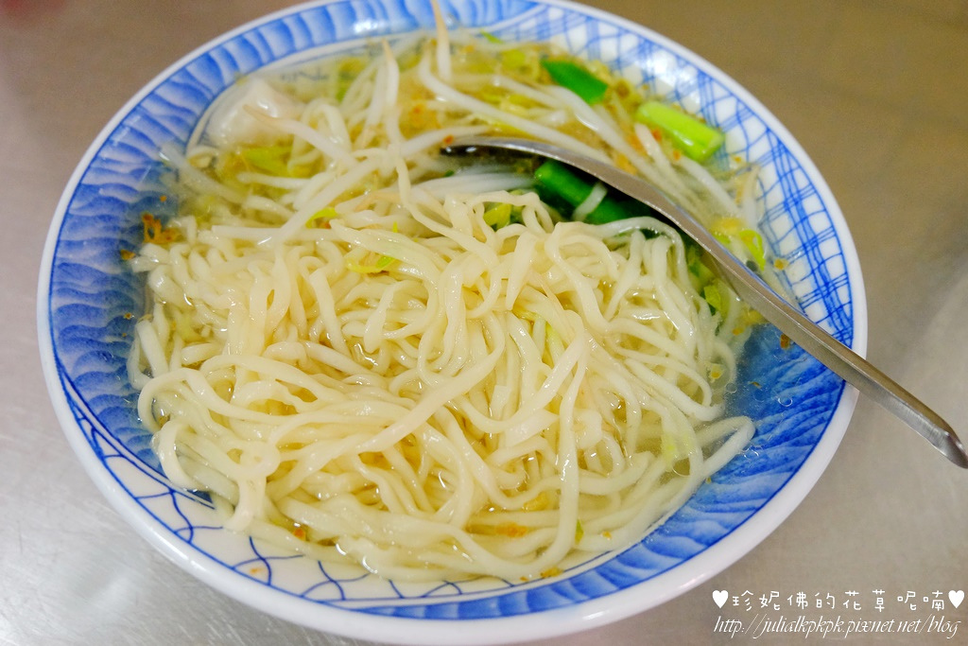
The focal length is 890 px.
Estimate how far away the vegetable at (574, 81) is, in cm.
28.5
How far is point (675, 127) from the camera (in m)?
0.265
